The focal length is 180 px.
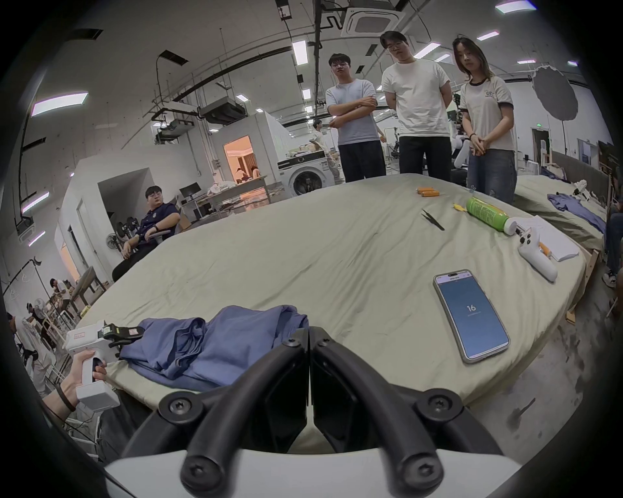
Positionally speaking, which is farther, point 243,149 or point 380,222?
point 243,149

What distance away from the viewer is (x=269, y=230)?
2.228ft

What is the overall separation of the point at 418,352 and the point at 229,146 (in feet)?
26.723

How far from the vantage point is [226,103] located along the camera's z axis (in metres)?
4.141

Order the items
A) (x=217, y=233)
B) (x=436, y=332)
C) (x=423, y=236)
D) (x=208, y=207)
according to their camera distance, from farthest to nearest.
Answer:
(x=208, y=207) > (x=217, y=233) > (x=423, y=236) > (x=436, y=332)

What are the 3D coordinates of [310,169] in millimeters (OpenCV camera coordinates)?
(-20, -949, 2062)

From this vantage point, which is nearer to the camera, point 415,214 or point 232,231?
point 415,214

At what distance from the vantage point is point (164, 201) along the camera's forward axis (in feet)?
14.594

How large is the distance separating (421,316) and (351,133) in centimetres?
155.4

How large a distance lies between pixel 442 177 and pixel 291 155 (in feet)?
5.630

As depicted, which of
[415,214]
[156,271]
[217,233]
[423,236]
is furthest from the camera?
[217,233]

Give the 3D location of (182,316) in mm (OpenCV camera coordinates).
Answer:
(-302, 157, 347)

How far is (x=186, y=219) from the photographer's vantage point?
517.4 cm

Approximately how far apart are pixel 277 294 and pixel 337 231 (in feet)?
0.858

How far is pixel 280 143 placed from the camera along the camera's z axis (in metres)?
6.691

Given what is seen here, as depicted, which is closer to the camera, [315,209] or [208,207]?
[315,209]

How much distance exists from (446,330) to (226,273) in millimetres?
502

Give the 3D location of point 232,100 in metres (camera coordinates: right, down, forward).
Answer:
(-2.609, -4.896, 4.374)

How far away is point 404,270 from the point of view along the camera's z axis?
0.303m

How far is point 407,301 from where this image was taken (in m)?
0.246

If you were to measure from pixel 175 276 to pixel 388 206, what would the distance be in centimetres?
79.2

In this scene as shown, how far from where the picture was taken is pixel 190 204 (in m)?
5.422

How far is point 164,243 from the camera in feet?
3.815
